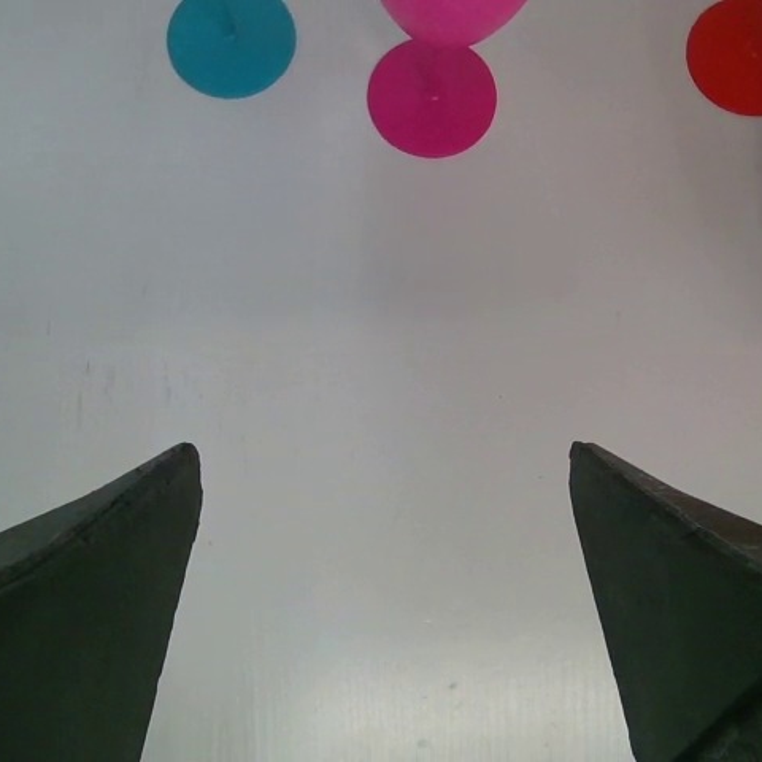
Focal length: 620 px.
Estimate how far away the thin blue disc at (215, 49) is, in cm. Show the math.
True size ≈ 7.3 cm
Opposite edges: (169, 49), (294, 49)
Size in pixels = 294 − 169 = 125 px
Depth = focal length × true size ÷ size in pixels = 620 × 7.3 ÷ 125 = 36.2 cm
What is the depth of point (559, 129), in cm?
35.6
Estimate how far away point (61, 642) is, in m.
0.086
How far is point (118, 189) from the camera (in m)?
0.350
